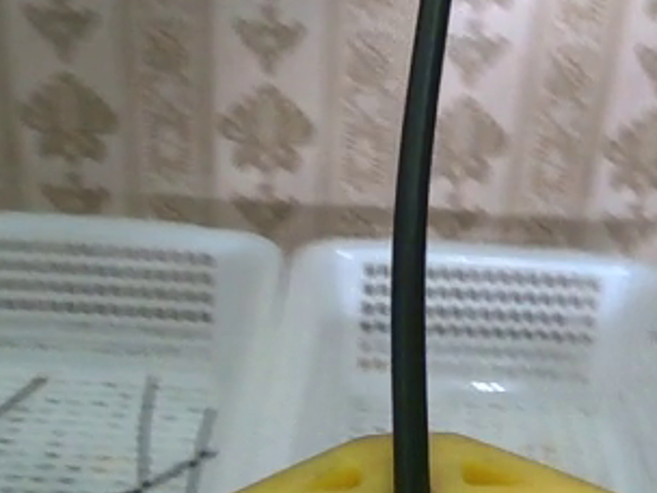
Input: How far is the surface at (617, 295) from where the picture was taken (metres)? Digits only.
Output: 0.578
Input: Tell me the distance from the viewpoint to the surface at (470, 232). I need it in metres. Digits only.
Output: 0.649
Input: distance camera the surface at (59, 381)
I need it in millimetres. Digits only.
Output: 606
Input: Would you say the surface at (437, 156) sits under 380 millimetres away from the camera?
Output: no
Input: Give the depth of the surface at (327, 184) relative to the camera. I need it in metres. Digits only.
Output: 0.632
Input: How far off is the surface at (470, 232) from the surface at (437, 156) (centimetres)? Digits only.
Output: 7.0
